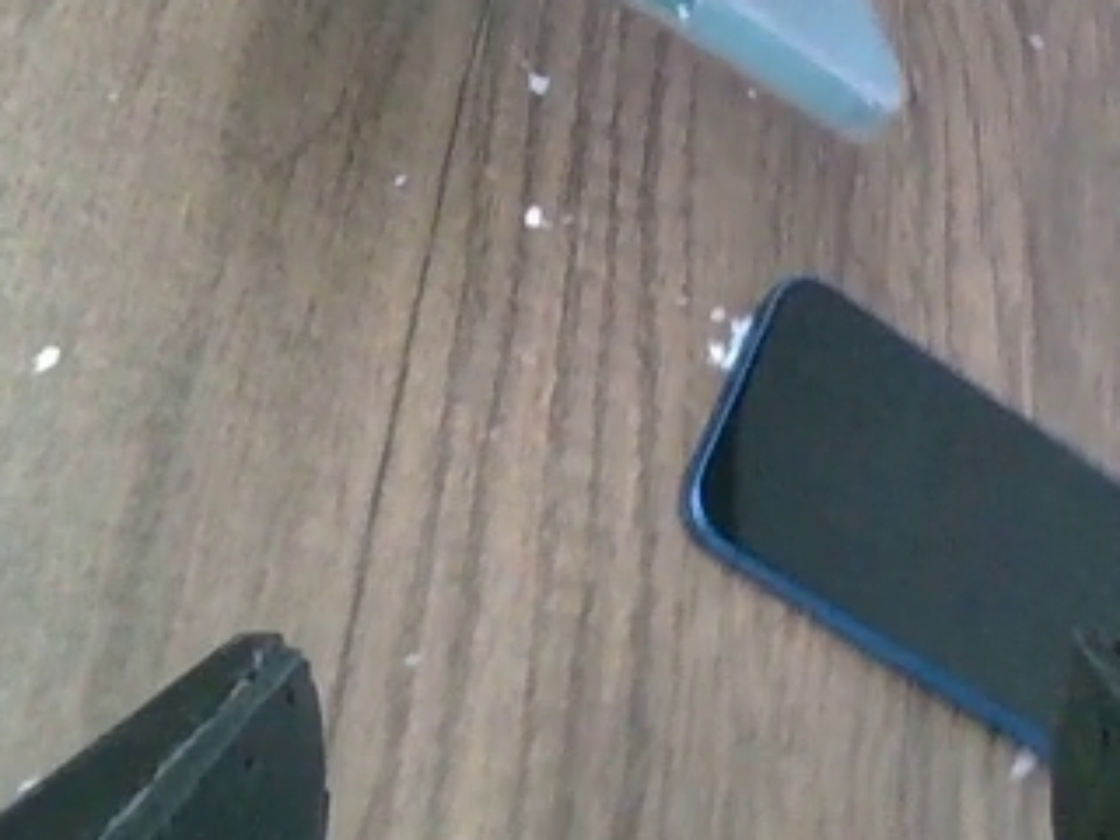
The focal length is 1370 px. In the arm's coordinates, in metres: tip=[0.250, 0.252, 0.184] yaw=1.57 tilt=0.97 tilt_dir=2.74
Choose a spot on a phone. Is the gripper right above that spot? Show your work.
Phone: at (866, 481)
Where the gripper would land: (203, 787)
Gap right in the picture: about 0.133 m
Gap up in the picture: about 0.066 m
Picture right, in the arm's axes = (cos(yaw), sin(yaw)) = (cos(1.57), sin(1.57)) = (0.001, 1.000)
Picture up, in the arm's axes = (-sin(yaw), cos(yaw)) = (-1.000, 0.001)
Move = gap right * picture right + gap up * picture up = 0.133 * (0.001, 1.000) + 0.066 * (-1.000, 0.001) = (-0.066, 0.133) m
New position = tip + move = (0.250, 0.252) + (-0.066, 0.133) = (0.184, 0.385) m
Distance to move = sqrt((-0.066)^2 + 0.133^2) = 0.148 m
Lined up (within 0.02 m)? 0.148 >= 0.02, so no
